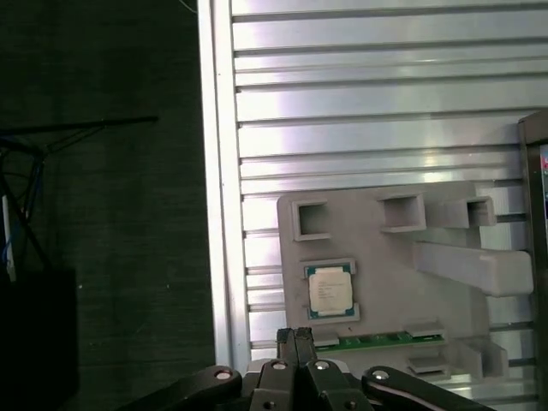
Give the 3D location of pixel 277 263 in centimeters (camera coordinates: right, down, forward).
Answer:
(0.5, 5.7, 36.7)

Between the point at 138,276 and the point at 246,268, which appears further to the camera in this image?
the point at 138,276

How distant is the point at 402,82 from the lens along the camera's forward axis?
37.5 cm

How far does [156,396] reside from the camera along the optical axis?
93 mm

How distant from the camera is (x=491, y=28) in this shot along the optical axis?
37.7 centimetres

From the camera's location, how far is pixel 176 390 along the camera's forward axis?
0.096m

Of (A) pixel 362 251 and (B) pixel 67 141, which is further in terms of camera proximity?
(B) pixel 67 141

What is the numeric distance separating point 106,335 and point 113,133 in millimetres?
716

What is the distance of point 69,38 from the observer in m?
1.214

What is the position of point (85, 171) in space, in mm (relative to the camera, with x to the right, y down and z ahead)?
(-670, -137, 1202)

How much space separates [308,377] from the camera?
4.20 inches

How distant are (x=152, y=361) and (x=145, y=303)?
0.206 meters

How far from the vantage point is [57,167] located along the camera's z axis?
1.202 meters

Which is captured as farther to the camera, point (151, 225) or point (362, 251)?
point (151, 225)

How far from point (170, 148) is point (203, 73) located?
0.884m

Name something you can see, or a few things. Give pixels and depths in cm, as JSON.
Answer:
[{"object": "green memory stick", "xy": [377, 342], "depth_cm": 34.2}]

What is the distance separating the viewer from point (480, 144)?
37.4 cm

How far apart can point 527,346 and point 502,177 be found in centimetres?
18.7
